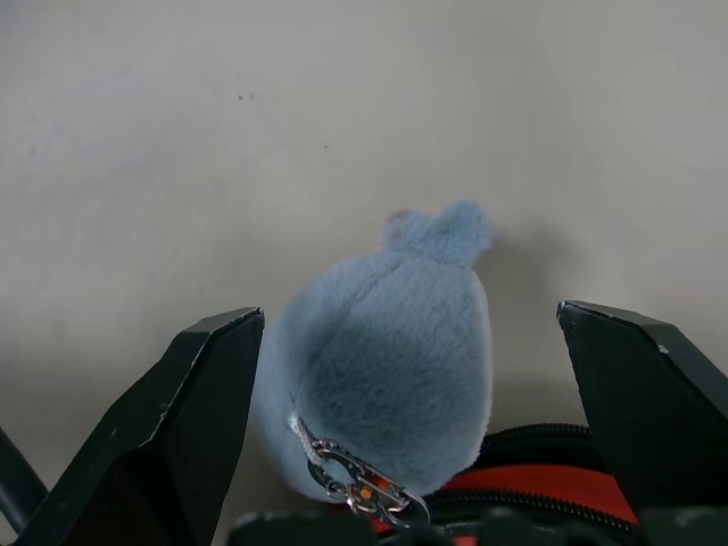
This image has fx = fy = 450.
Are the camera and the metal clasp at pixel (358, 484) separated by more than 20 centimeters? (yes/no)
No.
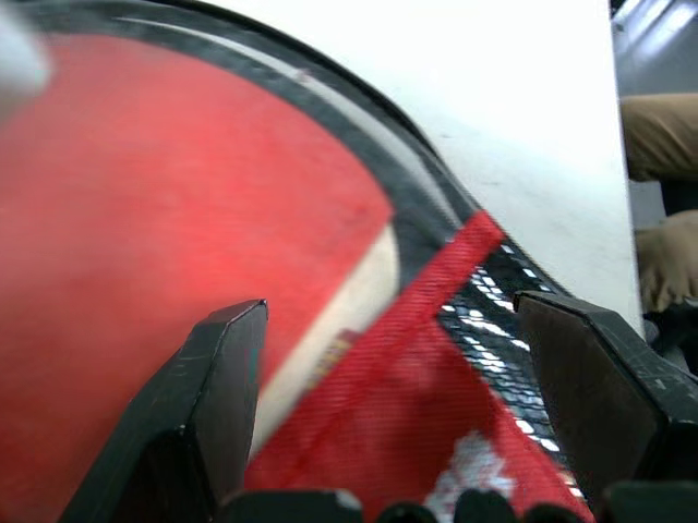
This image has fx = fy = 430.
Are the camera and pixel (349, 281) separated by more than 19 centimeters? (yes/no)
No.
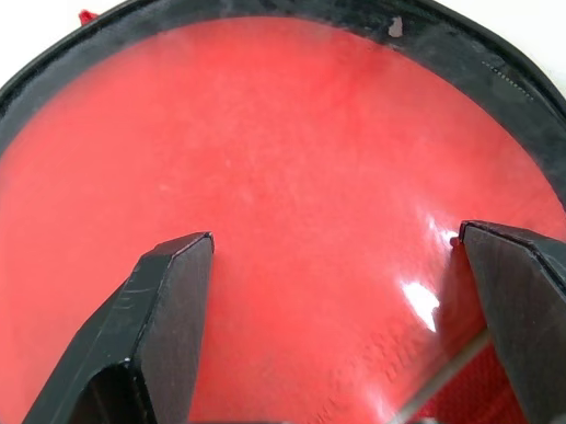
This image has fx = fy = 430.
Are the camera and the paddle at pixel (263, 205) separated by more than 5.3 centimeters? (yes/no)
Yes.
